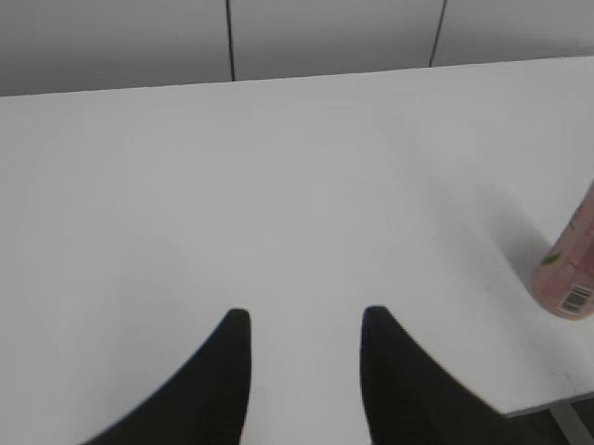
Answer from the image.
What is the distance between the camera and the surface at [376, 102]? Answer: It's about 23.0 in away.
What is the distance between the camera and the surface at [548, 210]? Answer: It's about 17.8 in away.
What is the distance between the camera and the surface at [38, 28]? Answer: It's about 21.5 in away.
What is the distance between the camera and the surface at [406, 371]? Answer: It's about 3.4 in away.
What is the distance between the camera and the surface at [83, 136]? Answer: It's about 19.5 in away.
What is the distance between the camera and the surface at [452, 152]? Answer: It's about 20.3 in away.
